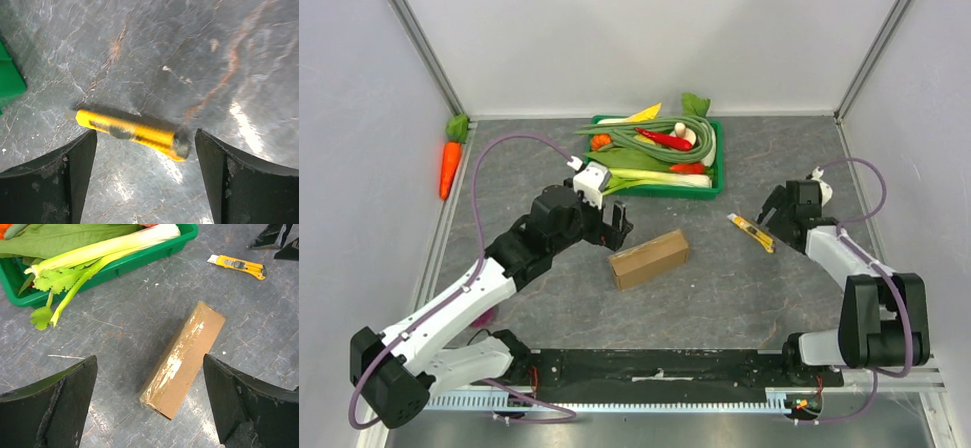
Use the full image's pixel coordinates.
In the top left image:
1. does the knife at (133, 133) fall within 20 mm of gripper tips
no
